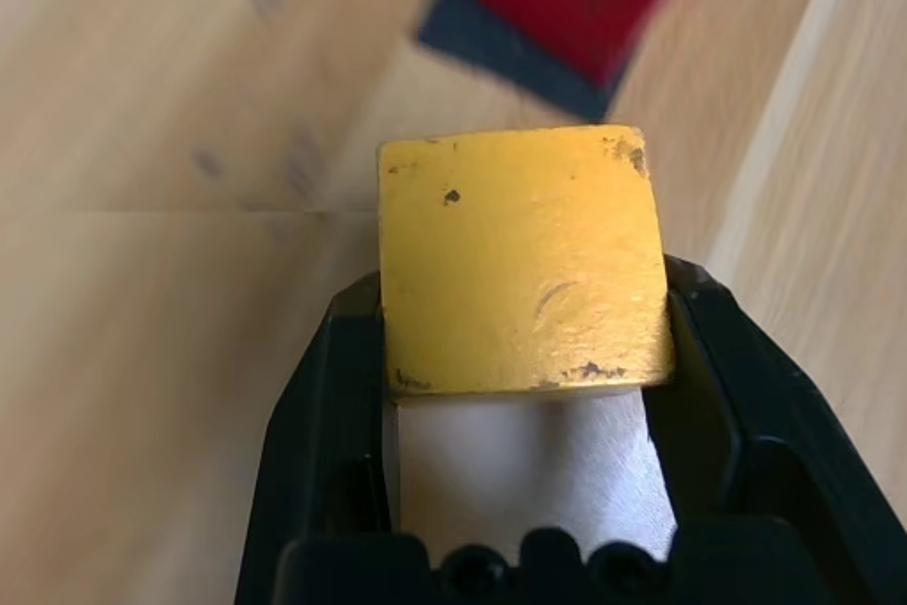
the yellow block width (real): 4.1 cm.
